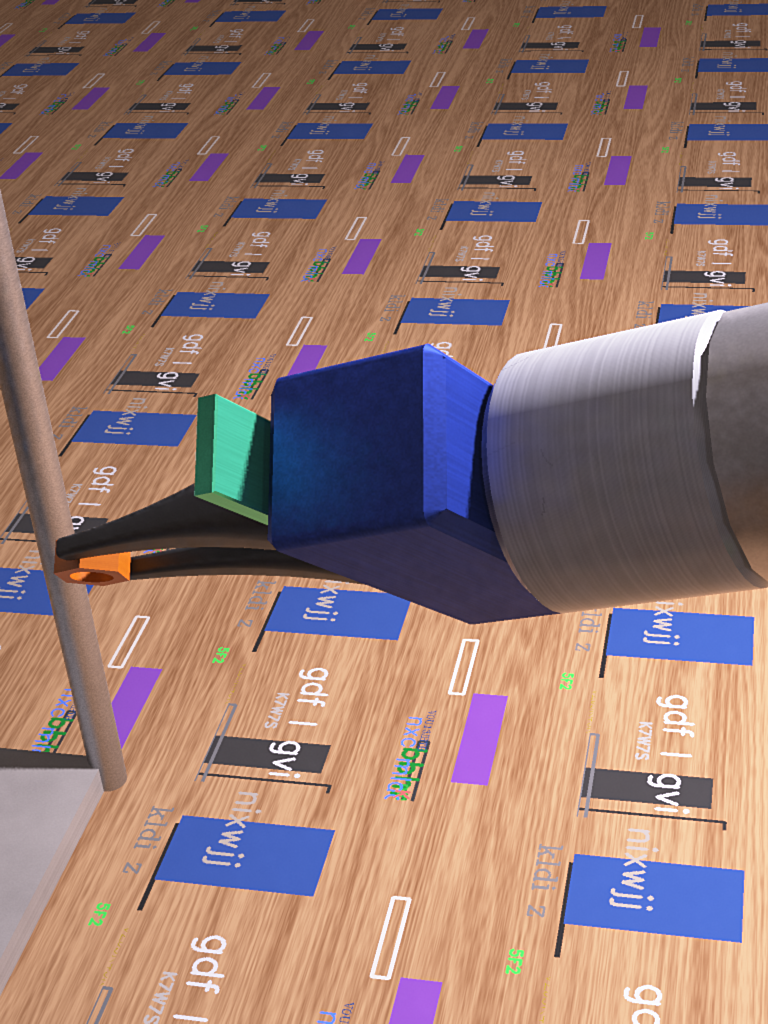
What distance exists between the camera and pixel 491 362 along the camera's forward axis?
1.175 metres

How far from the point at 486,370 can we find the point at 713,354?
0.818 m

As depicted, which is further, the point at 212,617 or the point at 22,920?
the point at 212,617

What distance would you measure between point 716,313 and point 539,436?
0.162ft

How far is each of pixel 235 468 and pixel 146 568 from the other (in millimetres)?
109

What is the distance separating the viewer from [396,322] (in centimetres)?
124.1

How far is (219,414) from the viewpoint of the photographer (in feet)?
1.222

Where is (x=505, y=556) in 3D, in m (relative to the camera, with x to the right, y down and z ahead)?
(0.028, 0.010, 0.377)

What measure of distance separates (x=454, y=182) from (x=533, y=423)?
1.138 meters

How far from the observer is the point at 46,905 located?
29.87 inches

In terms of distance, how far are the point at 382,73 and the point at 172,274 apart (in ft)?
1.684

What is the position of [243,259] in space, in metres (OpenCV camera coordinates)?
(-0.118, -0.212, 1.361)

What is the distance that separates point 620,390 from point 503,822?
0.460 meters

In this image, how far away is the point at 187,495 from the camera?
1.378ft

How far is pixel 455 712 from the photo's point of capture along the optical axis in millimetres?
853

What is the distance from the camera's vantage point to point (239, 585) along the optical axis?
96.4cm

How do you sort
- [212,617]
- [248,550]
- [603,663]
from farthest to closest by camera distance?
[212,617], [603,663], [248,550]

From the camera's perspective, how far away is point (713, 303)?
48.32 inches

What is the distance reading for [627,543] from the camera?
35.9 cm

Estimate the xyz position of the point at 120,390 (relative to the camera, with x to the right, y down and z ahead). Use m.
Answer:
(-0.192, -0.089, 1.182)

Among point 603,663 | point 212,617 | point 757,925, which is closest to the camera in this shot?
point 757,925

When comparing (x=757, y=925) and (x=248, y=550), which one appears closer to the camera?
(x=248, y=550)

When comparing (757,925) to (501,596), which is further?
(757,925)
